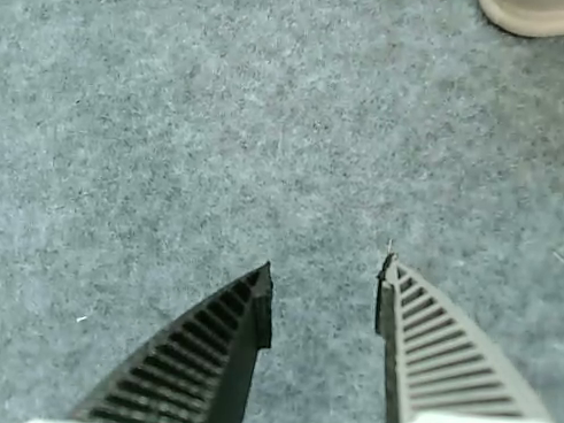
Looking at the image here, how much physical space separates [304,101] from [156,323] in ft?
0.273

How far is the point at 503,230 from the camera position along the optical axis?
0.135 meters

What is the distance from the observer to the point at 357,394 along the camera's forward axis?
139 mm

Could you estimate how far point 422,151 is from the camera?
0.146 metres

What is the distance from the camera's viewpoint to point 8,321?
0.602 ft

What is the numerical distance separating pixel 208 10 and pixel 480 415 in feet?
0.504

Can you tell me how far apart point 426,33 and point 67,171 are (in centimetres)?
13.1

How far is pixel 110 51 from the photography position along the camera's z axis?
192 millimetres

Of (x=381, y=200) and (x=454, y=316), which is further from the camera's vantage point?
(x=381, y=200)

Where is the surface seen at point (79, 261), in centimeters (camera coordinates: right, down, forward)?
(-6.9, 1.7, 17.8)

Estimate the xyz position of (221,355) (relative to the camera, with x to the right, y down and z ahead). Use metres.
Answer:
(-0.012, 0.028, 0.100)

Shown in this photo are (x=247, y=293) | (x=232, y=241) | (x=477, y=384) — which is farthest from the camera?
(x=232, y=241)

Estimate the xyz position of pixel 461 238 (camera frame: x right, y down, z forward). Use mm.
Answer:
(48, 7, 138)

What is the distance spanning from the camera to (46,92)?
199 millimetres

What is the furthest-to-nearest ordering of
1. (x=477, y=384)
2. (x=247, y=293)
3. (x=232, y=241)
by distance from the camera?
(x=232, y=241) > (x=247, y=293) > (x=477, y=384)

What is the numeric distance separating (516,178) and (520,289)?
0.095 feet

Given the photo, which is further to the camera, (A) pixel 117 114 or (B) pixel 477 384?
(A) pixel 117 114

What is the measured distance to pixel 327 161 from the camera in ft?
0.509

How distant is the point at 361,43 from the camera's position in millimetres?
159

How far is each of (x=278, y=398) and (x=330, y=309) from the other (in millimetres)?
29

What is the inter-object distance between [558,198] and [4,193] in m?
0.186

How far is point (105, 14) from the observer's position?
0.646ft

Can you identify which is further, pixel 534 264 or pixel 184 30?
pixel 184 30
